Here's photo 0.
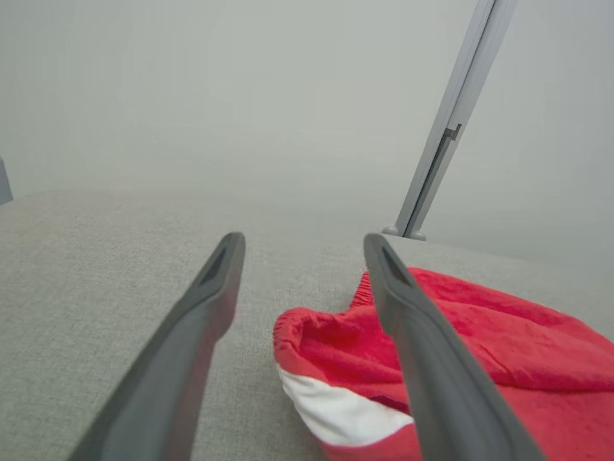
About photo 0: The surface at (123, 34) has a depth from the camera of 602 millimeters.
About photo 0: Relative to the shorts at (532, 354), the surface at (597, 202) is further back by 516 millimeters.
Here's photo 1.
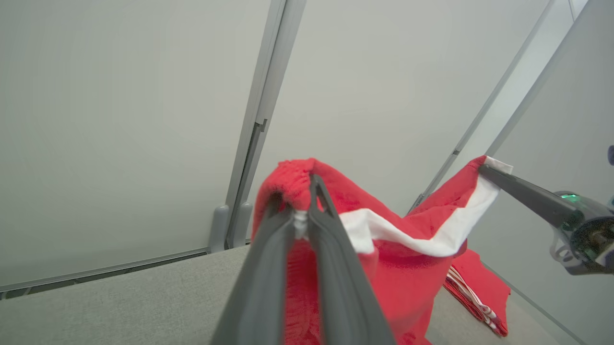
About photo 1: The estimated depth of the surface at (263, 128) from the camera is 597 millimeters.
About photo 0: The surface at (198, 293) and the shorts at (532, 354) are 237 millimeters apart.
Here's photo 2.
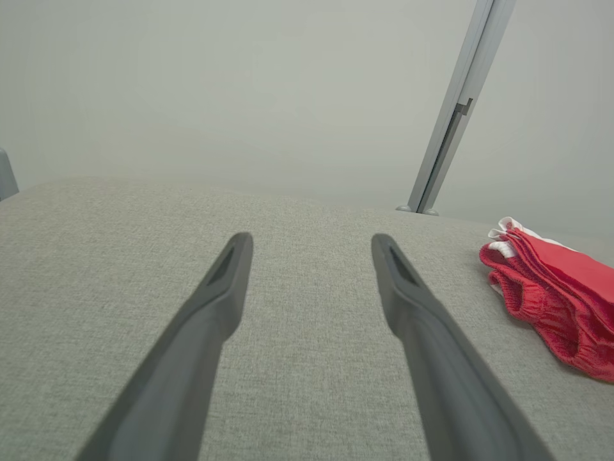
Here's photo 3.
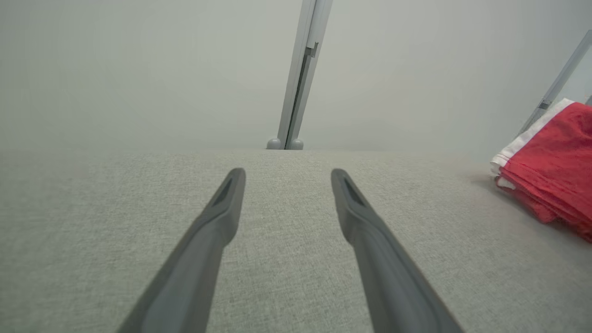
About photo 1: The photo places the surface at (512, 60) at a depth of 987 millimeters.
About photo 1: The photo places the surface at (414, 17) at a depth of 638 millimeters.
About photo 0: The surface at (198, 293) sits 77 millimeters from the camera.
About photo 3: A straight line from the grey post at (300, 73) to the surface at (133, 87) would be 391 millimeters long.
